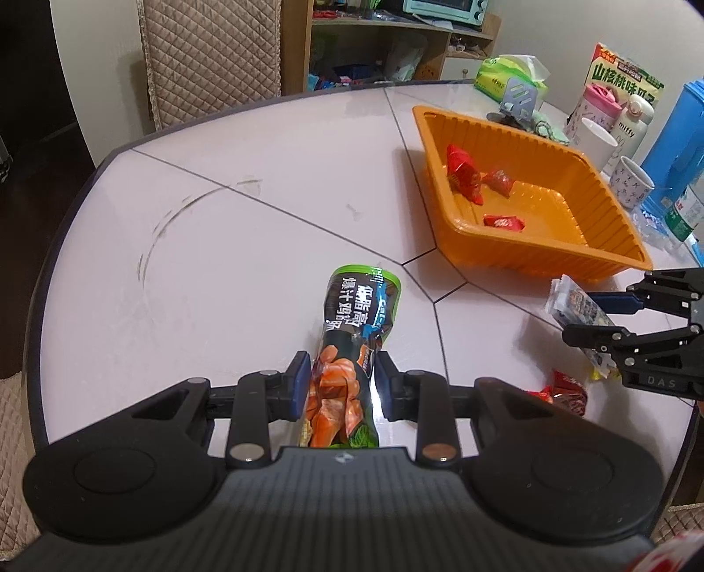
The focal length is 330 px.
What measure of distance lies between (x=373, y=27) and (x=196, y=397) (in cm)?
158.8

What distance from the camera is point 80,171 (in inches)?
38.95

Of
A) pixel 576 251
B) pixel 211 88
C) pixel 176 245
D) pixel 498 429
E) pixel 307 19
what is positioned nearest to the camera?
pixel 498 429

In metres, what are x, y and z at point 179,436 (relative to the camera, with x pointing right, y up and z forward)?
(-0.037, -0.035, 0.060)

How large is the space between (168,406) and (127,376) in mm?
170

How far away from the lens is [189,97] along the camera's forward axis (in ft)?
2.69

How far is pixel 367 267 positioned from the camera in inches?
7.14

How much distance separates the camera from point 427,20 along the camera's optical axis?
90.5 cm

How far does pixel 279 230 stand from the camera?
0.30 m

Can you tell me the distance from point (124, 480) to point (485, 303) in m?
0.29

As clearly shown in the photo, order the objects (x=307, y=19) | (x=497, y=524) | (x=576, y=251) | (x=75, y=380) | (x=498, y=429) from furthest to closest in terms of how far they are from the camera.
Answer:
(x=307, y=19)
(x=576, y=251)
(x=75, y=380)
(x=498, y=429)
(x=497, y=524)

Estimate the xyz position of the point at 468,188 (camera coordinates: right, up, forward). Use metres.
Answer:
(0.143, 0.103, 0.347)

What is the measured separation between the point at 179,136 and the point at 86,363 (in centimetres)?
32.4

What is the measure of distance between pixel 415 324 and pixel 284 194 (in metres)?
0.18

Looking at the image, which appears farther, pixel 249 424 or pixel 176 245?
pixel 176 245

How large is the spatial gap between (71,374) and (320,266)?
0.783 feet

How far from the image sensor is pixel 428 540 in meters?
0.04

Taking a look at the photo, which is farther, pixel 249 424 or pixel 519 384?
pixel 519 384

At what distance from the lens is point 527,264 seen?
0.929ft

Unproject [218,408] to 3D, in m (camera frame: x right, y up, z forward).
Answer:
(-0.038, -0.039, 0.089)

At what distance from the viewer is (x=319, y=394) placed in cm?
13.2

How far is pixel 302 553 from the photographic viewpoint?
3.6 centimetres
